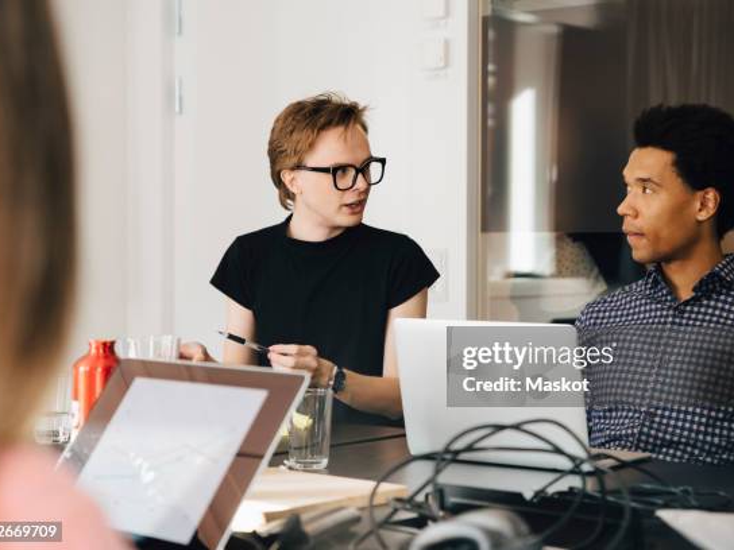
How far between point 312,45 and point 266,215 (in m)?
0.64

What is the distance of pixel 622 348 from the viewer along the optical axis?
2.38 metres

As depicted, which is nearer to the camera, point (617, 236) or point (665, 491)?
point (665, 491)

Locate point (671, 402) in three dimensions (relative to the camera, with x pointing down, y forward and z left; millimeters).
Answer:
(278, 2270, -664)

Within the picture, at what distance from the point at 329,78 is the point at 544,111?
819 millimetres

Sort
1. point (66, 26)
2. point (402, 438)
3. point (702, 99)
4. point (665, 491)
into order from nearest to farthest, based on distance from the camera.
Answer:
point (66, 26)
point (665, 491)
point (402, 438)
point (702, 99)

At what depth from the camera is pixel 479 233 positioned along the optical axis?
337 centimetres

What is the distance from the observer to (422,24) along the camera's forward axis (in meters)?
3.42

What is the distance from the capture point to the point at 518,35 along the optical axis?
3.30m

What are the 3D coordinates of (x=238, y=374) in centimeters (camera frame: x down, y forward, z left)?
(11, 116, 14)

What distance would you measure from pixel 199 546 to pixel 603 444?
1.41 metres

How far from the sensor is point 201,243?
4.04m

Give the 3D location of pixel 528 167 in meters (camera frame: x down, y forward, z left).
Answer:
(-0.34, 3.30, -0.51)

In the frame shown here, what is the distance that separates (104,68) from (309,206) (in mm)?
1761

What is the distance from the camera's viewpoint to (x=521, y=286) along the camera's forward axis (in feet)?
10.9

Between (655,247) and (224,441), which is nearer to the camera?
(224,441)

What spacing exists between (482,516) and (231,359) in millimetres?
1647

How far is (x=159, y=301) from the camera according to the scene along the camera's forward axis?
410cm

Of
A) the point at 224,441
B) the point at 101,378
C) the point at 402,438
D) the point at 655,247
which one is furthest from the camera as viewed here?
the point at 655,247

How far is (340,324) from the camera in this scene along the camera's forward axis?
2625mm

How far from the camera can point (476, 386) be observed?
1615 mm

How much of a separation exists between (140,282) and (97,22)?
1025mm

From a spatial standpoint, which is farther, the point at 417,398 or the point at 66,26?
the point at 417,398
